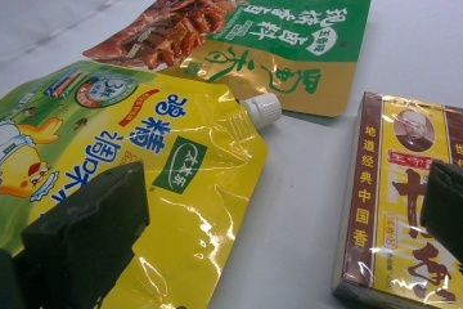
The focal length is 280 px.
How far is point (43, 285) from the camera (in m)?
0.053
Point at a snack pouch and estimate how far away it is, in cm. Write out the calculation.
Pixel: (263, 46)
Edges: (89, 57), (358, 57)
Apparent size = 358 - 89 = 269 px
Physical size: about 22.8 cm
Depth = focal length * physical size / apparent size = 280 * 22.8 / 269 = 23.7 cm
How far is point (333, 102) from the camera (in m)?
0.199
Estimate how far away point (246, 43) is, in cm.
24.5
